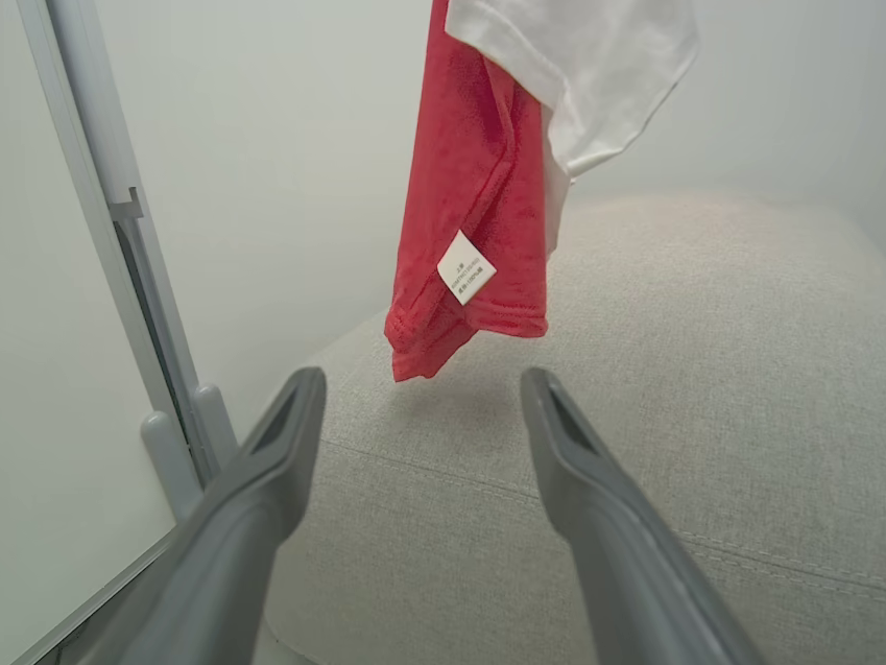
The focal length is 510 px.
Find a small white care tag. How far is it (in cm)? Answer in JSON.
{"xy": [465, 265], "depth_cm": 26.0}
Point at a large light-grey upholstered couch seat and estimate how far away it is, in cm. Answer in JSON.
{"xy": [761, 424], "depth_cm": 29.9}
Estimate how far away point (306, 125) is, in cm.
79.6
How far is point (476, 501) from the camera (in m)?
0.31
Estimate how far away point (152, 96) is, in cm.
57.7
